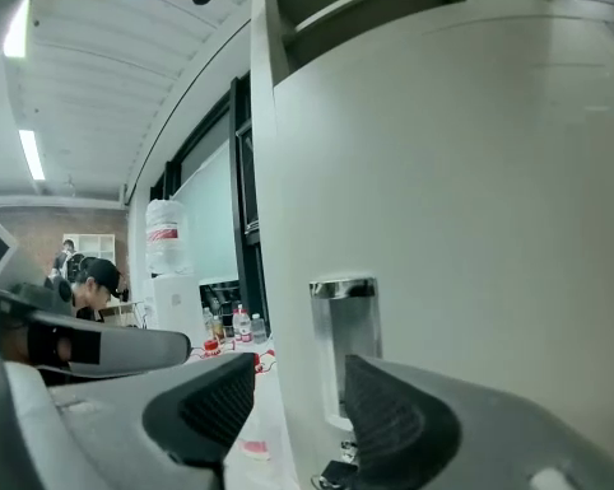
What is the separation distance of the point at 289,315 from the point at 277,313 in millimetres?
12

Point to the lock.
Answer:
[331,484]

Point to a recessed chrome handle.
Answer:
[340, 341]

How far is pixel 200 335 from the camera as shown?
3.299 ft

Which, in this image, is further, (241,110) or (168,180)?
(168,180)

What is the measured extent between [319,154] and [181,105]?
2416 mm

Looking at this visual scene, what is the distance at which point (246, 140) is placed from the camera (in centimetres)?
134.0

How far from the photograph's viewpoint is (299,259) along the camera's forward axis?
0.14 m

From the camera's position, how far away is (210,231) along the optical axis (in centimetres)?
169.4

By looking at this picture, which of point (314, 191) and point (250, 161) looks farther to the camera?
point (250, 161)

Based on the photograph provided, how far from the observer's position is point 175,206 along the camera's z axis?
3.471 ft

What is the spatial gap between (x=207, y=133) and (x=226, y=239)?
146.0 centimetres

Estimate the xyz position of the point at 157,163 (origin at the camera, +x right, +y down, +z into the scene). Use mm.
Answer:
(-2242, -1278, 2364)

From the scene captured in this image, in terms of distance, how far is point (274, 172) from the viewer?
15.1 centimetres

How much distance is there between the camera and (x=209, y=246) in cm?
170.3

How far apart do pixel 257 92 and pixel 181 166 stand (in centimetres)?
302.6

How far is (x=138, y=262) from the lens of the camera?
2.62 m

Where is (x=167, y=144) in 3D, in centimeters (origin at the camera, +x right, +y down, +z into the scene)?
(-182.0, -136.8, 206.4)

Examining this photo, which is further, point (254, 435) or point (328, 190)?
point (254, 435)
